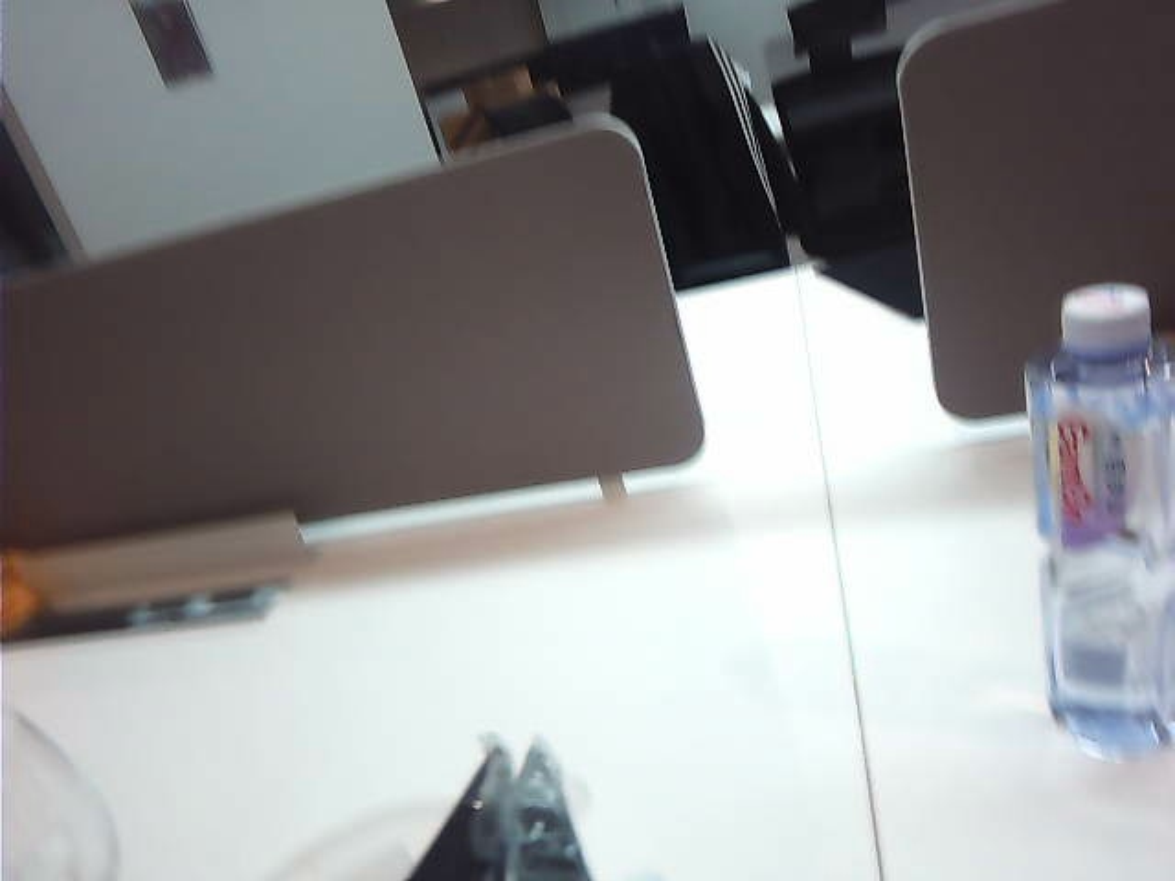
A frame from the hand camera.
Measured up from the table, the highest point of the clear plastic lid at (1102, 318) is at 23 centimeters.
